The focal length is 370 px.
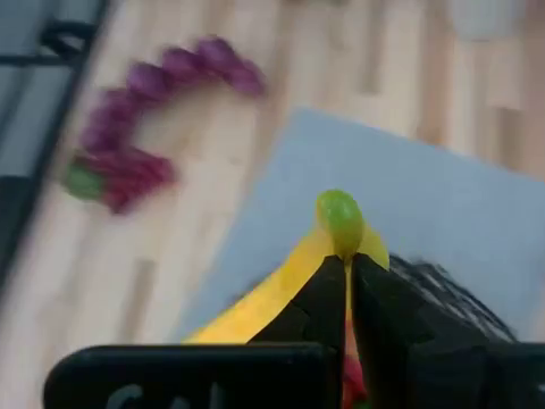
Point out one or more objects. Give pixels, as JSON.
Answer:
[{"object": "banana", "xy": [286, 285]}]

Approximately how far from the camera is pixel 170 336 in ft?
1.521

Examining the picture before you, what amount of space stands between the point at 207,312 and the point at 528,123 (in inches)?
18.12

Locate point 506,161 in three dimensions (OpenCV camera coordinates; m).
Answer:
(0.282, -0.051, 0.414)

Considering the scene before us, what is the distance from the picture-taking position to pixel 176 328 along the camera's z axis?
1.525 ft

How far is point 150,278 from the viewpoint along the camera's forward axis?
1.634 feet

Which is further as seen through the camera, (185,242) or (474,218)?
(185,242)

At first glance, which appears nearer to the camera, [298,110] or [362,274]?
[362,274]

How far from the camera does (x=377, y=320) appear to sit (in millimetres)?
72

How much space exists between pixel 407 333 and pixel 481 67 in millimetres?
519

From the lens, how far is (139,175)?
0.516 m

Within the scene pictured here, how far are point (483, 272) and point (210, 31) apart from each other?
0.540 m

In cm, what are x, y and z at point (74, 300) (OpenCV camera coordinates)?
(-26.3, 12.9, 51.8)

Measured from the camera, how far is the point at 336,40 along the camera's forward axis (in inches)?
21.24

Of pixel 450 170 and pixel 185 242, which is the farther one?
pixel 185 242

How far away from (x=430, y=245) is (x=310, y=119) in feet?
0.763

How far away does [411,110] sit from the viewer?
1.543 ft

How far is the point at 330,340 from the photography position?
6.0 cm
